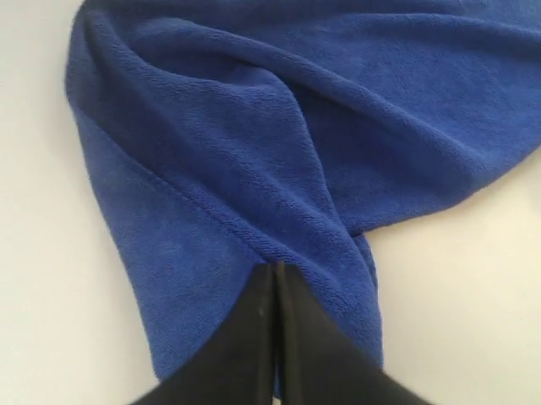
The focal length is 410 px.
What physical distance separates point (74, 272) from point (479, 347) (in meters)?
0.223

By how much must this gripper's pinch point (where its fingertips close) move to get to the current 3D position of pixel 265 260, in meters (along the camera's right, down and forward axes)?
(-0.003, 0.001, 0.058)

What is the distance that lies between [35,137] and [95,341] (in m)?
0.123

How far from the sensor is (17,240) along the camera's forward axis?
0.222 metres

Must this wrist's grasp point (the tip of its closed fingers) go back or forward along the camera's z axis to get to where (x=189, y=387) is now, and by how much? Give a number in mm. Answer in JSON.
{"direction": "back", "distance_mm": 56}

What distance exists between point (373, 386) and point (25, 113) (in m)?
0.259

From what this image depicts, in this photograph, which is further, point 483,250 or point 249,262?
point 483,250

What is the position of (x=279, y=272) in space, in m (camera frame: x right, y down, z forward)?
(0.003, 0.023, 0.108)

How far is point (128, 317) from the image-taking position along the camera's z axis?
216 mm

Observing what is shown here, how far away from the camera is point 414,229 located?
0.250 metres

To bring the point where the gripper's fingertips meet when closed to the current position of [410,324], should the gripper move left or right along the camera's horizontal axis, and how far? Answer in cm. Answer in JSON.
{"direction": "right", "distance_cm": 7.6}

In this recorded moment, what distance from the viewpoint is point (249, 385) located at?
0.209 feet

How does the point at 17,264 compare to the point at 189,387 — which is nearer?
the point at 189,387

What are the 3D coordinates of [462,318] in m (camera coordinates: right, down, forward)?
(0.109, 0.076, 0.236)

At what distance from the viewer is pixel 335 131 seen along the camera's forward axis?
9.37 inches

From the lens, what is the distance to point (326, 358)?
0.072 m

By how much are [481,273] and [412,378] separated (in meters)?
0.076

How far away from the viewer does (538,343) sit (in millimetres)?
237

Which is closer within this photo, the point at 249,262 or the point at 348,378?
the point at 348,378

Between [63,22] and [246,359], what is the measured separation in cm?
28.6

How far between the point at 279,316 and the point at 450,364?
177 mm

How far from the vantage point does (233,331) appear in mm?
81

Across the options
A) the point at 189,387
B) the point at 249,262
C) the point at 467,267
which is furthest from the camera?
the point at 467,267

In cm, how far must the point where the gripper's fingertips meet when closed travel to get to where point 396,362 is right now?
13.7

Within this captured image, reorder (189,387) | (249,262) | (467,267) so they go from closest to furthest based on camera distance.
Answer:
(189,387) → (249,262) → (467,267)

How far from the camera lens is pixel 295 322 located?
84 millimetres

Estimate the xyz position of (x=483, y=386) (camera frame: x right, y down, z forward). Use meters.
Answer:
(0.114, 0.108, 0.223)
